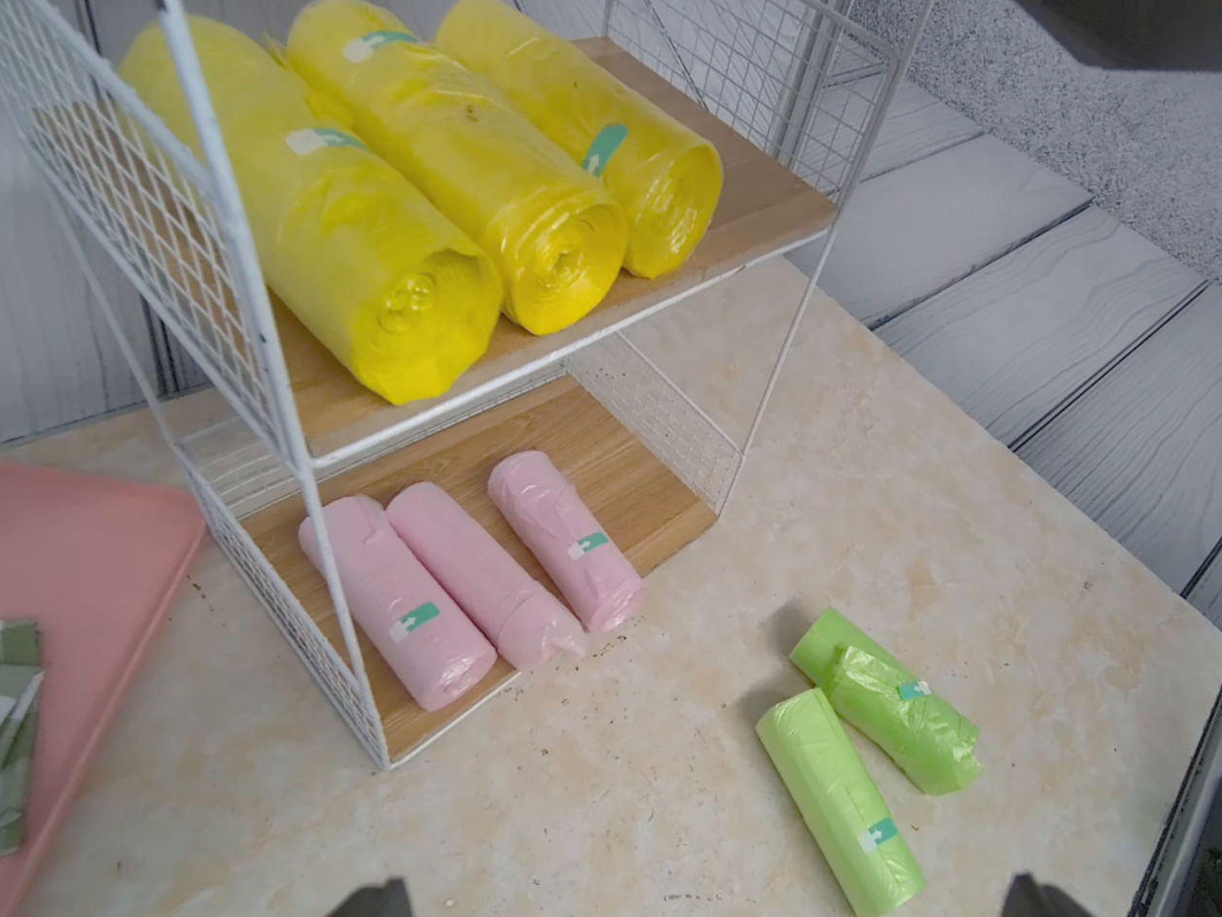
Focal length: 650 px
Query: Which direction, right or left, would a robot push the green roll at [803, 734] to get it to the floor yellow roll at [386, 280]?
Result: left
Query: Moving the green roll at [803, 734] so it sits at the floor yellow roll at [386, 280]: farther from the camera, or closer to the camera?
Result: closer
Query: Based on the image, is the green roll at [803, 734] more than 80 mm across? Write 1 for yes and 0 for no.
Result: 0
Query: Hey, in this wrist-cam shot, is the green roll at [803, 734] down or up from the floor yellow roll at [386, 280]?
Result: down
